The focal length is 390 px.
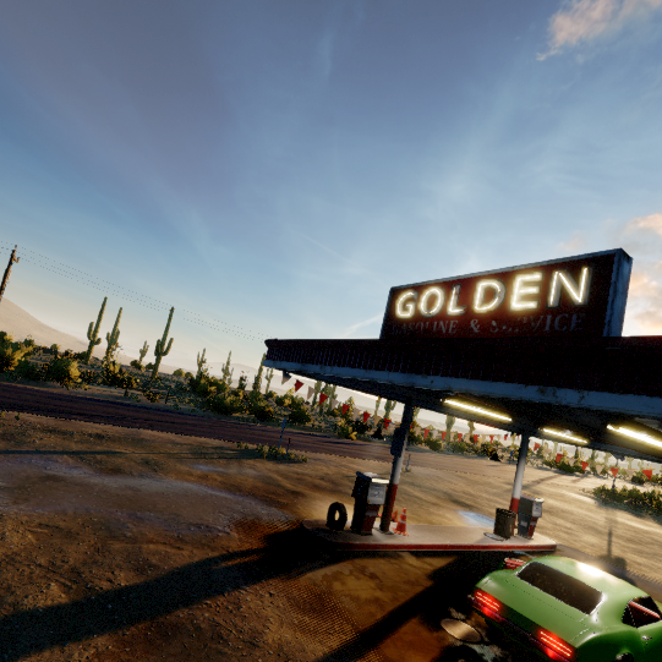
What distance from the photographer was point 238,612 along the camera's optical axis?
5.64m

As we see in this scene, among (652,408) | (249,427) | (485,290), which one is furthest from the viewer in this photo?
(249,427)

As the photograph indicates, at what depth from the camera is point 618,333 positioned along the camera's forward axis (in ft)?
21.4

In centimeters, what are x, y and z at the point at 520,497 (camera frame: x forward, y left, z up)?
(1492, -720, -640)

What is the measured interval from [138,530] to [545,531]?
679 inches

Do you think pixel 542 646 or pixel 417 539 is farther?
pixel 417 539

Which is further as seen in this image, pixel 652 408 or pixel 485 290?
pixel 485 290

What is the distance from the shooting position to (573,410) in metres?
7.39

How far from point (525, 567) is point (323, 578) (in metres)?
3.83

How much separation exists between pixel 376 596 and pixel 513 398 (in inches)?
197

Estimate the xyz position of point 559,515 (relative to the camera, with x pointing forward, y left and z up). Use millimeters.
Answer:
(21776, -12669, -10347)

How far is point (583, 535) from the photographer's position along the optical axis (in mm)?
18282

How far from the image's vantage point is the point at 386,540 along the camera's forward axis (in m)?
10.2

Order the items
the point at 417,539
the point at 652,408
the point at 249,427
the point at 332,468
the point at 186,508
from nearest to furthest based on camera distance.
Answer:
the point at 652,408, the point at 186,508, the point at 417,539, the point at 332,468, the point at 249,427

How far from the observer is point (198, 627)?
508 centimetres

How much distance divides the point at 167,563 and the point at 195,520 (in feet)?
7.52

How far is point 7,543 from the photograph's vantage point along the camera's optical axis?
593 cm

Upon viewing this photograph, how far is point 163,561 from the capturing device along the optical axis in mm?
6580

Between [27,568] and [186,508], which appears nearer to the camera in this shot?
[27,568]

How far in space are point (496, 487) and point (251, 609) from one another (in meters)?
24.1

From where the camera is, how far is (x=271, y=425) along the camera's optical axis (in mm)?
31994

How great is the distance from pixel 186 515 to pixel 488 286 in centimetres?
860

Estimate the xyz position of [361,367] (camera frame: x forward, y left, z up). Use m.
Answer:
(7.83, -0.60, -0.76)
